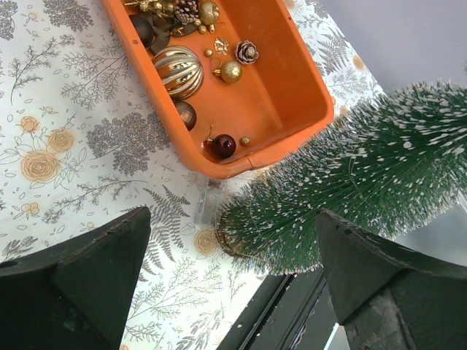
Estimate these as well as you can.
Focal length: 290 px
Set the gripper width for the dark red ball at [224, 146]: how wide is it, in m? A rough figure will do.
0.04 meters
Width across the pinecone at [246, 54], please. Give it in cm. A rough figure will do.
4 centimeters
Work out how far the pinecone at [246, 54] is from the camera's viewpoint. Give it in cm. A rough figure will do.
50 centimeters
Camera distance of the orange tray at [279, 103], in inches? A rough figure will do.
21 inches
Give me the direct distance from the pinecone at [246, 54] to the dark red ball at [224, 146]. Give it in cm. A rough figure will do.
19 centimeters
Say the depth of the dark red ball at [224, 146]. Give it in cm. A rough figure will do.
43 centimeters
